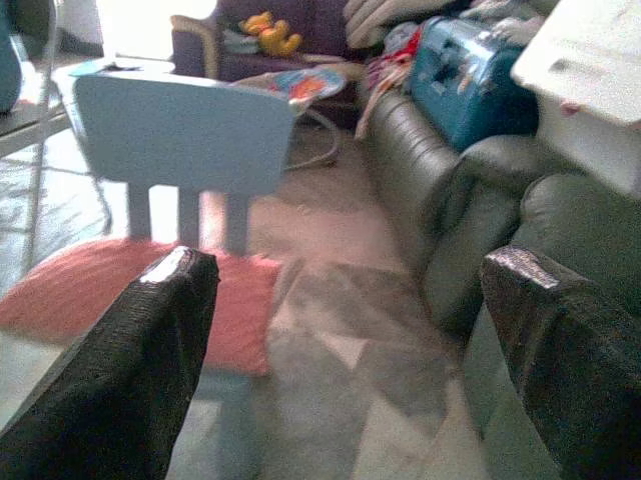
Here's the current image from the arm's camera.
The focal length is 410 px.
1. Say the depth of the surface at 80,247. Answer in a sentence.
The z-distance from the camera to the surface at 80,247 is 68.2 centimetres.
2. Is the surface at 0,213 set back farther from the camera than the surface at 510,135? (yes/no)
Yes
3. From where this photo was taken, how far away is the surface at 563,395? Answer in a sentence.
By my estimate, the surface at 563,395 is 7.2 centimetres from the camera.
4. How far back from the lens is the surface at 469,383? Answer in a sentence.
Looking through the camera, the surface at 469,383 is about 88.8 centimetres away.
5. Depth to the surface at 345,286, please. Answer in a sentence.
Looking through the camera, the surface at 345,286 is about 118.2 centimetres away.
